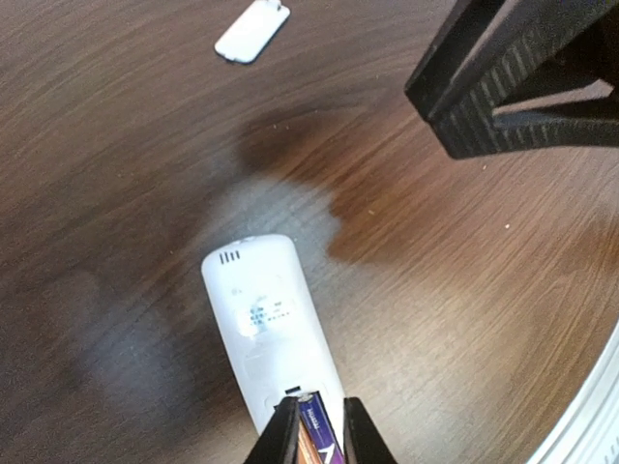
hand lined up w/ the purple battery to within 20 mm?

no

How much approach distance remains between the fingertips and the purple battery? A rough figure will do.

23 mm

